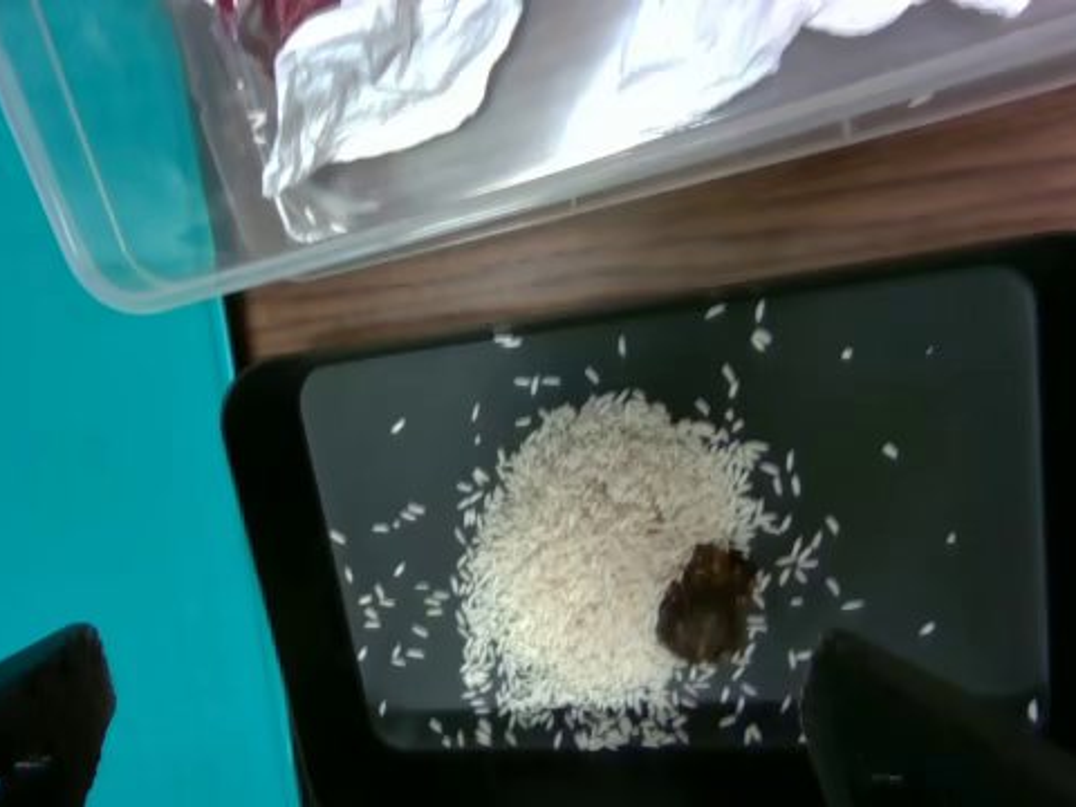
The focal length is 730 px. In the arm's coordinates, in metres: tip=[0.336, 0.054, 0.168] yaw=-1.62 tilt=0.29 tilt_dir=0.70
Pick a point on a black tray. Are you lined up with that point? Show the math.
Black tray: at (994, 328)
Going straight down, the gripper lands at: (553, 397)
Offset right in the picture ≈ 0.136 m
Offset up in the picture ≈ 0.030 m
Picture right, in the arm's axes = (cos(yaw), sin(yaw)) = (cos(-1.62), sin(-1.62)) = (-0.049, -0.999)
Picture up, in the arm's axes = (-sin(yaw), cos(yaw)) = (0.999, -0.049)
Move = offset right × picture right + offset up × picture up = 0.136 × (-0.049, -0.999) + 0.030 × (0.999, -0.049) = (0.023, -0.137) m
Target = tip + move = (0.336, 0.054) + (0.023, -0.137) = (0.359, -0.083) m
Length of the move = √(0.023² + (-0.137)²) = 0.139 m
Lined up (within 0.02 m)? 0.139 ≥ 0.02, so no
